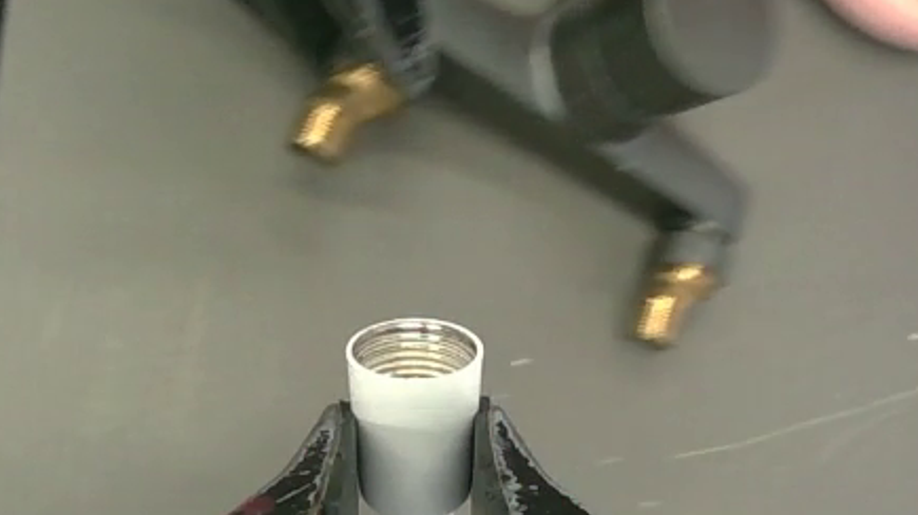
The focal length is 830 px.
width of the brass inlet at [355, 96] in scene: 0.017 m
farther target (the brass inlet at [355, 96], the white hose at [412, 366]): the brass inlet
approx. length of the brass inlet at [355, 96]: 0.037 m
